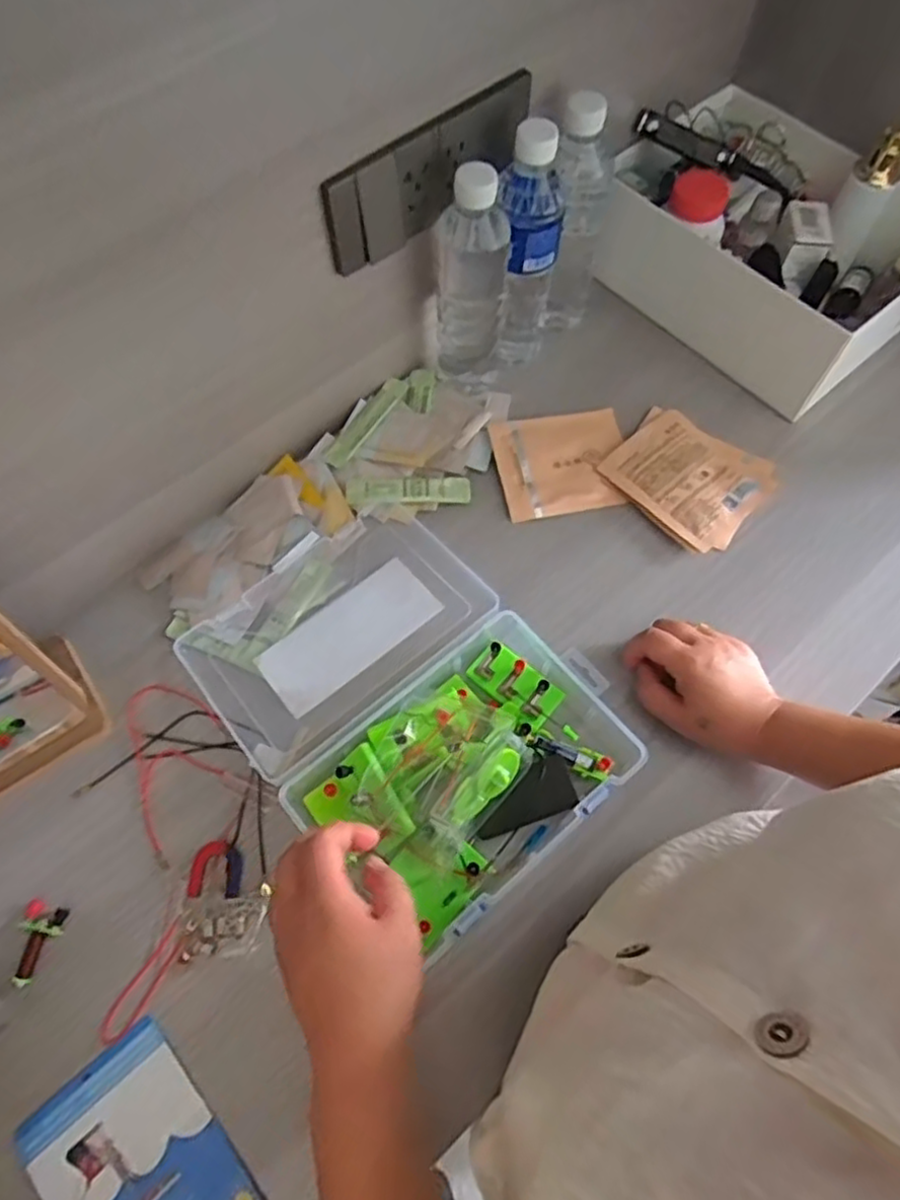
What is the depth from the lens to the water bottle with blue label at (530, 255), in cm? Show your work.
Edge pixels: (532, 118), (529, 361)
Real size across the line of sight ≈ 21.5 cm
Apparent size = √((532 - 529)² + (361 - 118)²) = 243 px
Focal length ≈ 710 px
Depth = focal length × real size / apparent size = 710 × 21.5 / 243 = 62.8 cm
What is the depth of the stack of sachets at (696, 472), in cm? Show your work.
Edge pixels: (634, 431), (744, 523)
Real size across the line of sight ≈ 13.2 cm
Apparent size = √((744 - 634)² + (523 - 431)²) = 143 px
Depth = focal length × real size / apparent size = 710 × 13.2 / 143 = 65.5 cm
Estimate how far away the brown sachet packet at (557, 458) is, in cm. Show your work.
Edge pixels: (494, 462), (622, 439)
Real size across the line of sight ≈ 12.2 cm
Apparent size = √((622 - 494)² + (462 - 439)²) = 130 px
Depth = focal length × real size / apparent size = 710 × 12.2 / 130 = 66.6 cm
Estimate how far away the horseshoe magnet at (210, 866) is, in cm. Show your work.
Edge pixels: (223, 839), (223, 897)
Real size across the line of sight ≈ 4.3 cm
Apparent size = 897 - 839 = 58 px
Depth = focal length × real size / apparent size = 710 × 4.3 / 58 = 52.6 cm
